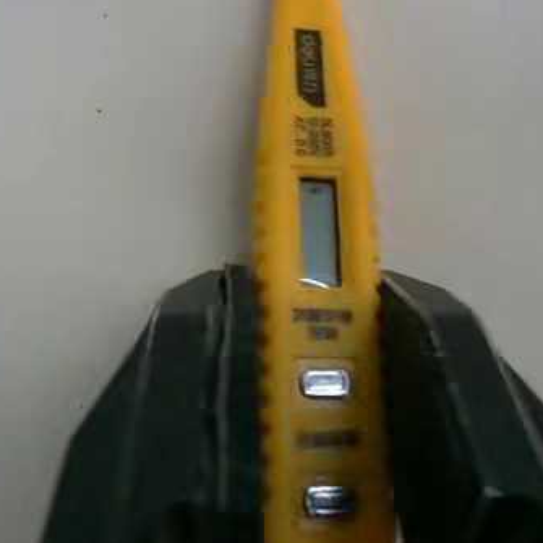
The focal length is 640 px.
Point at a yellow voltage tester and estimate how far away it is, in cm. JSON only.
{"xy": [328, 477], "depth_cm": 8.1}
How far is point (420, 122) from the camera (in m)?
0.105
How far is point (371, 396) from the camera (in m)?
0.085
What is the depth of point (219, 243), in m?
0.094
